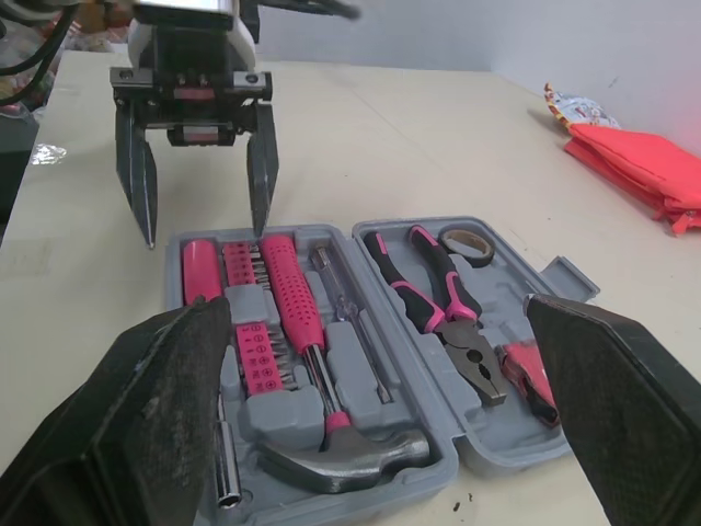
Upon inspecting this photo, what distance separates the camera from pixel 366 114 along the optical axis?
1.898 feet

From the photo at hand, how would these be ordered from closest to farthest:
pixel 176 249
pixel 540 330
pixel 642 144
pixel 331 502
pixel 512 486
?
1. pixel 540 330
2. pixel 331 502
3. pixel 512 486
4. pixel 176 249
5. pixel 642 144

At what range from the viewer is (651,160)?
54.1cm

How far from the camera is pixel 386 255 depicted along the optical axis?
0.961ft

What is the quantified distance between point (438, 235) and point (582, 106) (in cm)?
51.3

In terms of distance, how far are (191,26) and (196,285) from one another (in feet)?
0.429

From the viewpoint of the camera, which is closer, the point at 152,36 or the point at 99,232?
the point at 152,36

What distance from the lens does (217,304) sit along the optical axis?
97mm

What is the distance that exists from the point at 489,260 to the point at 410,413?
0.156 metres

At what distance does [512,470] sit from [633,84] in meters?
0.733

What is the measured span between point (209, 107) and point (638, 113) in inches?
28.45

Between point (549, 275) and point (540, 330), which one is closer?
point (540, 330)

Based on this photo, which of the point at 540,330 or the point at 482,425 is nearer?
the point at 540,330

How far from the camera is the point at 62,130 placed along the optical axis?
15.56 inches

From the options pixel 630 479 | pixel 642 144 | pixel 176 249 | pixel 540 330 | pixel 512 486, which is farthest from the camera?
pixel 642 144

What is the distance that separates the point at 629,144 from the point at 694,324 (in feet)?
1.142

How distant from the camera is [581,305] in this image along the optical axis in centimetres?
8.6

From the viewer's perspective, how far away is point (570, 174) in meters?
0.538

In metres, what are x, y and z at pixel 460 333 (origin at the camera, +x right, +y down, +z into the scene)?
(0.064, 0.040, 0.246)

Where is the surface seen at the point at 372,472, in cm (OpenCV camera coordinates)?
(1.0, 8.6, 17.6)

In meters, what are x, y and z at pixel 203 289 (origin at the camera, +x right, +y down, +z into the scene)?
(-0.082, 0.015, 0.243)

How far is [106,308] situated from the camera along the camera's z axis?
238 mm

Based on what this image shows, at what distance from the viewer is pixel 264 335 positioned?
0.737 feet
